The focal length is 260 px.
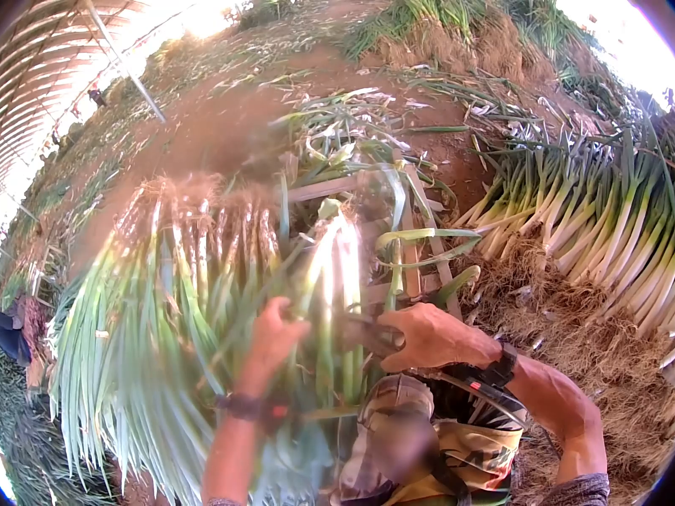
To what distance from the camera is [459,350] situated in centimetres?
27.5

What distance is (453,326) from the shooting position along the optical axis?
291mm

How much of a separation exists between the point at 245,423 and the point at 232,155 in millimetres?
1285

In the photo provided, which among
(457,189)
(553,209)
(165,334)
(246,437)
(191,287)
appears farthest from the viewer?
(457,189)

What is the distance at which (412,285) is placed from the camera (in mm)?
558

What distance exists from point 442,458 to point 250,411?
1.136ft

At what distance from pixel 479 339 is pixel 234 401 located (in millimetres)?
331

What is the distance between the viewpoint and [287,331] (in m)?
0.38

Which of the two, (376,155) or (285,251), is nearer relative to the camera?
(285,251)

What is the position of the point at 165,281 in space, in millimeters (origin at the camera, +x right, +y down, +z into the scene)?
(-376, 59, 479)

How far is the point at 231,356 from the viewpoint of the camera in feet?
1.47

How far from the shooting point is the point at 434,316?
310 mm

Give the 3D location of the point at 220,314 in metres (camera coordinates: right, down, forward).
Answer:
(-0.263, 0.136, 0.531)

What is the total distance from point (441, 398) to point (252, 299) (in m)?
0.47

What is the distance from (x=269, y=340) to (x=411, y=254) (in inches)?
15.06

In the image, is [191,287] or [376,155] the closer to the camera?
[191,287]

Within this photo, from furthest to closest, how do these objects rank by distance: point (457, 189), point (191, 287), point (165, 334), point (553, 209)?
point (457, 189) → point (553, 209) → point (191, 287) → point (165, 334)

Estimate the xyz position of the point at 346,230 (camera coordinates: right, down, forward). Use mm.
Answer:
(22, -52, 612)

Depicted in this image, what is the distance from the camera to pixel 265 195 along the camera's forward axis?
721 mm

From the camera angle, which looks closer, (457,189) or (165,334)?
(165,334)

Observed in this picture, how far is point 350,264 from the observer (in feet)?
1.90

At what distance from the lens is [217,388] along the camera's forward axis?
1.349 ft

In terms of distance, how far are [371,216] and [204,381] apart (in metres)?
0.71
